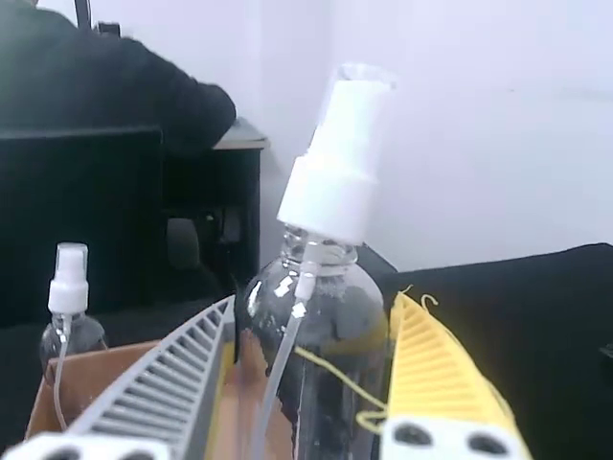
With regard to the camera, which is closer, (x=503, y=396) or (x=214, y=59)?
(x=503, y=396)

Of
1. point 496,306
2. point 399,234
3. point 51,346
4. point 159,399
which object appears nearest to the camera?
point 159,399

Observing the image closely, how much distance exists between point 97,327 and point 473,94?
87.8 centimetres

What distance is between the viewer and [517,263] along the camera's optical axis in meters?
0.664

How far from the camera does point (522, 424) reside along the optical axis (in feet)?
1.196

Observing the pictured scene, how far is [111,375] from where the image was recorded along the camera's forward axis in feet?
1.048

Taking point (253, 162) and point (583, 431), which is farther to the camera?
point (253, 162)

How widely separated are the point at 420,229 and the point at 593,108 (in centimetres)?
55.0

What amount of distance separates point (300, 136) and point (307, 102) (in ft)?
0.428

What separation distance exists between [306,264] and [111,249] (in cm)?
60.4

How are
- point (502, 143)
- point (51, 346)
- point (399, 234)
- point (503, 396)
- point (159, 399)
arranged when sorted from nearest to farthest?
point (159, 399), point (51, 346), point (503, 396), point (502, 143), point (399, 234)

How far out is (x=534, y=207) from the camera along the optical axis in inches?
32.13

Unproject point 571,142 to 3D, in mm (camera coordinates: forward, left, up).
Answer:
(728, -462, 137)

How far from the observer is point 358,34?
1.335 meters

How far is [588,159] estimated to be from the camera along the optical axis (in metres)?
0.703

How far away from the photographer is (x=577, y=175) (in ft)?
2.388

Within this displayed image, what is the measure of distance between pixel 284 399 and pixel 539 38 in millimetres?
852

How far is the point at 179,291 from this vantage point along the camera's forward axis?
0.870m

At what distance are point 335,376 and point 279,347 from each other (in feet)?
0.054

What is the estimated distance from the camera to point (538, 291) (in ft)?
1.908

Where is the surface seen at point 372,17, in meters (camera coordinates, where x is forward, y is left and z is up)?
(1.252, -0.222, 0.593)

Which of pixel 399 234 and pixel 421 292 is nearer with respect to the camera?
pixel 421 292

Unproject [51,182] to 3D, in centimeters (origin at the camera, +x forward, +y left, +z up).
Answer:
(57.2, 32.0, 5.5)
